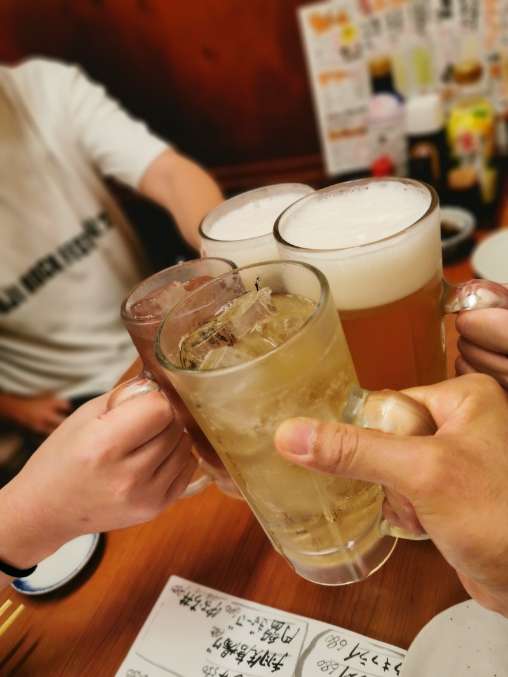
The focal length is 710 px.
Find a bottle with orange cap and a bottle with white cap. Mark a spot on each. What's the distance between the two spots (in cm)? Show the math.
Bottle with orange cap: at (472, 140), depth ~ 77.5 cm
Bottle with white cap: at (427, 140), depth ~ 78.5 cm
Gap across the image ~ 4.7 cm
Depth gap = 78.5 - 77.5 = 1.0 cm
Straight-line distance = sqrt(gap across the image**2 + depth gap**2) = sqrt(4.7**2 + 1.0**2) = 4.8 cm
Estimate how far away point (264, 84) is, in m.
0.983
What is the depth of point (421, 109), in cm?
78.1
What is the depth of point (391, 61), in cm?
86.9
